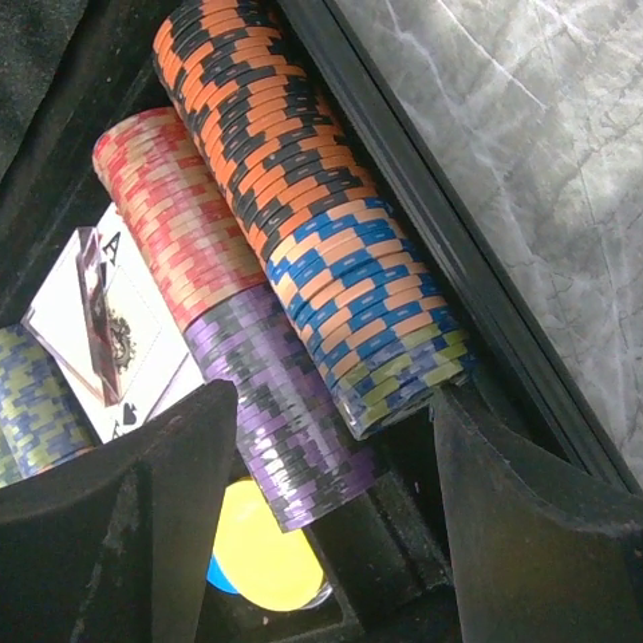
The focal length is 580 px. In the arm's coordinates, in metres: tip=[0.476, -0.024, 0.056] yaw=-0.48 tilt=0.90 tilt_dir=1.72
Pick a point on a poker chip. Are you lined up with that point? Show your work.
Poker chip: at (30, 395)
Going straight down, the gripper lands at: (332, 391)
Error right in the image ~ -0.174 m
Error up in the image ~ -0.036 m
Image right, in the arm's axes = (cos(yaw), sin(yaw)) = (cos(-0.48), sin(-0.48)) = (0.887, -0.462)
Image up, in the arm's axes = (-sin(yaw), cos(yaw)) = (0.462, 0.887)
Move = error right * image right + error up * image up = -0.174 * (0.887, -0.462) + (-0.036) * (0.462, 0.887) = (-0.171, 0.048) m
Target = tip + move = (0.476, -0.024) + (-0.171, 0.048) = (0.305, 0.024) m
Distance to move = sqrt((-0.171)**2 + 0.048**2) = 0.178 m
Lined up (within 0.02 m)? 0.178 >= 0.02, so no
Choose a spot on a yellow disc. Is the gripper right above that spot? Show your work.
Yellow disc: at (267, 559)
Going straight down, the gripper lands at: (332, 391)
Error right in the image ~ -0.049 m
Error up in the image ~ -0.079 m
Image right, in the arm's axes = (cos(yaw), sin(yaw)) = (cos(-0.48), sin(-0.48)) = (0.887, -0.462)
Image up, in the arm's axes = (-sin(yaw), cos(yaw)) = (0.462, 0.887)
Move = error right * image right + error up * image up = -0.049 * (0.887, -0.462) + (-0.079) * (0.462, 0.887) = (-0.080, -0.047) m
Target = tip + move = (0.476, -0.024) + (-0.080, -0.047) = (0.396, -0.071) m
Distance to move = sqrt((-0.080)**2 + (-0.047)**2) = 0.093 m
Lined up (within 0.02 m)? 0.093 >= 0.02, so no
